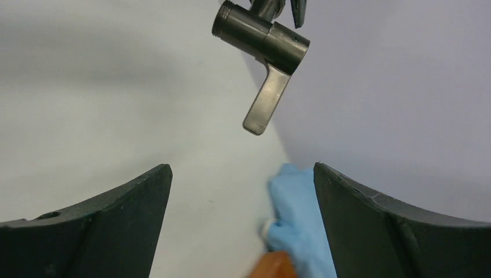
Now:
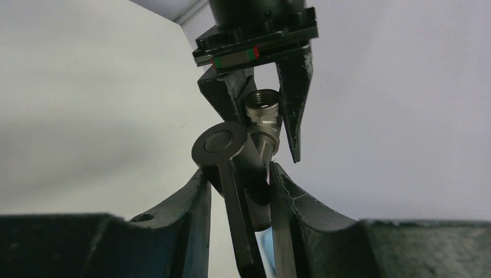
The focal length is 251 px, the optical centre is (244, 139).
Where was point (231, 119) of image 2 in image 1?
moved
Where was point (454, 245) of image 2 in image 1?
on the gripper
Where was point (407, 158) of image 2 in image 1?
[428, 114]
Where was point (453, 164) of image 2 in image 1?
[479, 121]
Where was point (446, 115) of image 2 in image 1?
[478, 67]
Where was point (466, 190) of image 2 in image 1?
[490, 150]
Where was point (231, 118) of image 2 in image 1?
moved
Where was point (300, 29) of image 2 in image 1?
moved
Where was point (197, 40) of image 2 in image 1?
moved
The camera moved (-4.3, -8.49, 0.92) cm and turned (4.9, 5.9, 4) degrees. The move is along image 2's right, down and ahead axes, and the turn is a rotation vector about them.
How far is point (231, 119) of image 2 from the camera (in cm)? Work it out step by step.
In image 1: it moved, so can't triangulate
Depth by eye ≈ 18.0 cm
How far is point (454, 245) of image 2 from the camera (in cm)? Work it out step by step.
In image 1: it moves with the camera, so can't triangulate
Depth by eye ≈ 3.2 cm
